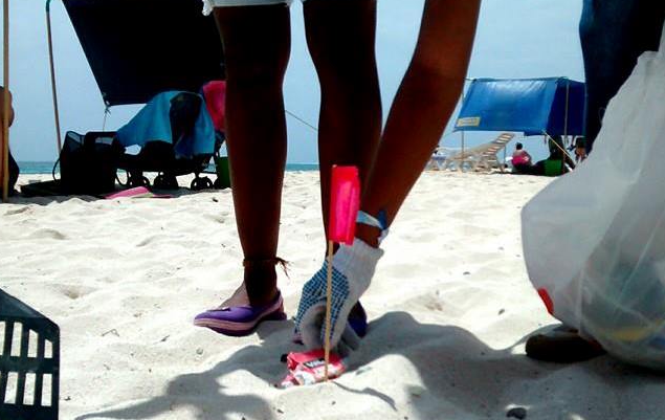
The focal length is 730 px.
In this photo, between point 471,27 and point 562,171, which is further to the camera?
point 562,171

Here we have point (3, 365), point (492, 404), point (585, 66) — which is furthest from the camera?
point (585, 66)

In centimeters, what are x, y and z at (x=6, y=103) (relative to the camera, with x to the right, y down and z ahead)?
(-187, -61, 430)

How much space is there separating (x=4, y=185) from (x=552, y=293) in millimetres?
3649

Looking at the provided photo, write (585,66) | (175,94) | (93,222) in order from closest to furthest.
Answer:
(585,66), (93,222), (175,94)

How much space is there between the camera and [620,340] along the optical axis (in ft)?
3.57

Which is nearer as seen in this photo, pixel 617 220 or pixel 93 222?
pixel 617 220

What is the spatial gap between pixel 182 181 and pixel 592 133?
556cm

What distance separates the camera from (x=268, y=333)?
1.44 m

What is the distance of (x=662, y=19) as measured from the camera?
1130mm

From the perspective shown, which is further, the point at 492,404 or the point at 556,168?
the point at 556,168

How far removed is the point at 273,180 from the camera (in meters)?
1.47

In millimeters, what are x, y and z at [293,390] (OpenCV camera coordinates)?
(-56, 262, 1057)

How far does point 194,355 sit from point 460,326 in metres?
0.52

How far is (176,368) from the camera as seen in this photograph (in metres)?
1.25

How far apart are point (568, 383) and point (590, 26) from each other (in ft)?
1.98

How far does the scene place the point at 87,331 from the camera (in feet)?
4.63

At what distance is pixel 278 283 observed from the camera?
71.9 inches

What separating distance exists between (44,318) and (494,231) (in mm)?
1877

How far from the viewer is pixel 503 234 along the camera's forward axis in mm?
2490

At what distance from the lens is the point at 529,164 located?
36.0 feet

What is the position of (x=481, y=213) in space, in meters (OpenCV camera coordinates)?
(0.64, 0.01, 3.15)

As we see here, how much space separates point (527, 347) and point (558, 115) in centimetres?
1088
